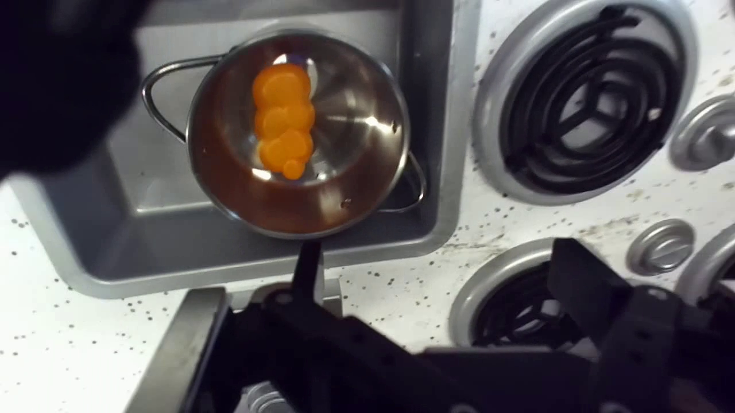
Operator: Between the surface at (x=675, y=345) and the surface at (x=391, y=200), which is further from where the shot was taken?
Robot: surface at (x=391, y=200)
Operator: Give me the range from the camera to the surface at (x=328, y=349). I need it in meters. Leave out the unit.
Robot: 0.088
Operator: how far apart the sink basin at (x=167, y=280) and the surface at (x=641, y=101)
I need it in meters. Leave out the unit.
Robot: 0.308
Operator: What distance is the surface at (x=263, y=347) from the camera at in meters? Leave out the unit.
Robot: 0.113
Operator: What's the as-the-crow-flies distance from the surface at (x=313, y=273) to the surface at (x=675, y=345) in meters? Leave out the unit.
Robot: 0.093
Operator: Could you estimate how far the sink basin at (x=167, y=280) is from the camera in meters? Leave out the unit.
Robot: 0.268
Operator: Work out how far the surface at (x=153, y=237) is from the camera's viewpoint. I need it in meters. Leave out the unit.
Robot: 0.279
